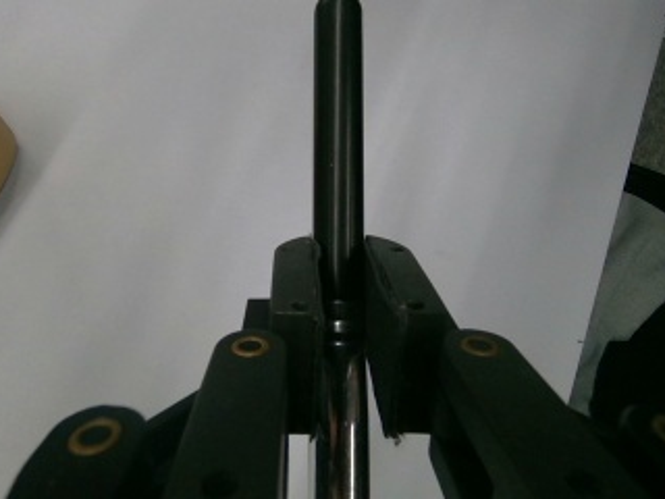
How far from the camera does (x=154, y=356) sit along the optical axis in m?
0.197

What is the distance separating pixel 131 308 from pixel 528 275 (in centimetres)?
18.6

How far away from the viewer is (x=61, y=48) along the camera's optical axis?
24.1 centimetres

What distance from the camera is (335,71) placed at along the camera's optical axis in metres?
0.089

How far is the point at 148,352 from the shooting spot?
197mm

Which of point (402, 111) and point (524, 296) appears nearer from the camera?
point (524, 296)

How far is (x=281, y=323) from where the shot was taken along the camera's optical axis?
0.236ft

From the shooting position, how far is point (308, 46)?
0.823ft

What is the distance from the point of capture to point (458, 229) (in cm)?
22.4

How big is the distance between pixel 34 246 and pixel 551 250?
25.0 cm

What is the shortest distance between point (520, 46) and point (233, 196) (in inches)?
7.06

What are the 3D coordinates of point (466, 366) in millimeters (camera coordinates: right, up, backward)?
(19, -17, -65)

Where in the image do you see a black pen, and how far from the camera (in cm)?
[337, 125], 8.9 cm

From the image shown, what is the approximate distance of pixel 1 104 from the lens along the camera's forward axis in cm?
22.9

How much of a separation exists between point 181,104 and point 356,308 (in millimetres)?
191

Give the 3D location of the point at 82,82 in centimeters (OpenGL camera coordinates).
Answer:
(-13.8, 9.2, -23.6)

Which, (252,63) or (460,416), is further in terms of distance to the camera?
(252,63)

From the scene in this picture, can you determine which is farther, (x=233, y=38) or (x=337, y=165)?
(x=233, y=38)
